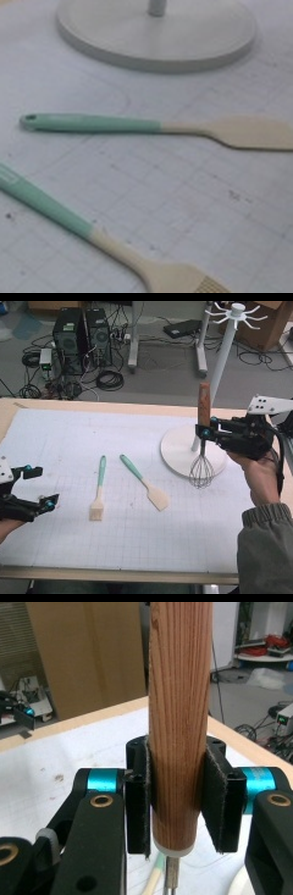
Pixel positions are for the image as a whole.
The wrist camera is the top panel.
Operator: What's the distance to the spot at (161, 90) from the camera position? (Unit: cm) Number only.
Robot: 40.5
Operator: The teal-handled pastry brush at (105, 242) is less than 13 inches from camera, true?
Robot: Yep
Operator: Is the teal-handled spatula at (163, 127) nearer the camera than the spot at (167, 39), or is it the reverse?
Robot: teal-handled spatula at (163, 127)
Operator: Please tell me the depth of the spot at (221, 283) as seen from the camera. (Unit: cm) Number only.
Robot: 25.6
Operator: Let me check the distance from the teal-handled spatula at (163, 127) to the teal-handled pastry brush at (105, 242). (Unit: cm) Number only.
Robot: 12.1
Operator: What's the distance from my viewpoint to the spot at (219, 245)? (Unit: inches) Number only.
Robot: 10.9
